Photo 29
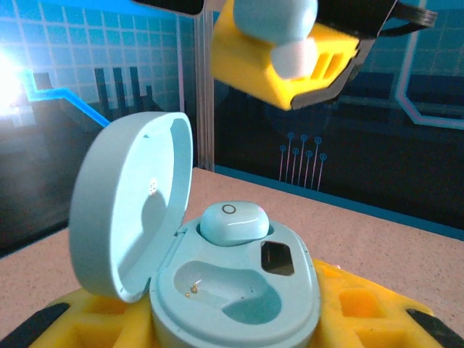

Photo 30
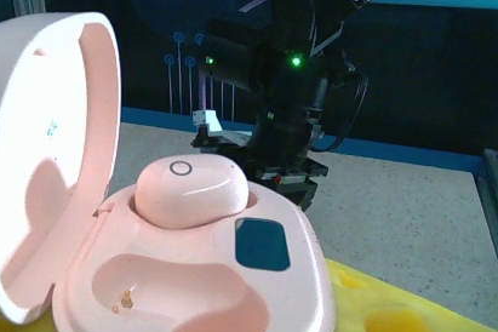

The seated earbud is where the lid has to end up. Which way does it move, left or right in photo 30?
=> Right
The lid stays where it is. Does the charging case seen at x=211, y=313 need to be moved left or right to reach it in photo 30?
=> Left
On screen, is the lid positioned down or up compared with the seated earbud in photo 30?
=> Up
